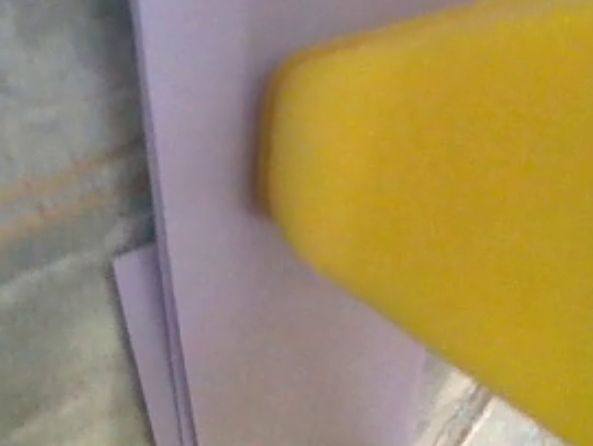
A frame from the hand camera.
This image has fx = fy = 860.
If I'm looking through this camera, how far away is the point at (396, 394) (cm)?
Approximately 9.3 cm

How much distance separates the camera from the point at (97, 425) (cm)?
Approximately 7.1 cm

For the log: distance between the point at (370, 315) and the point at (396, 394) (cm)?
Approximately 1.1 cm

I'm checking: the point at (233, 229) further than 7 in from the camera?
Nope

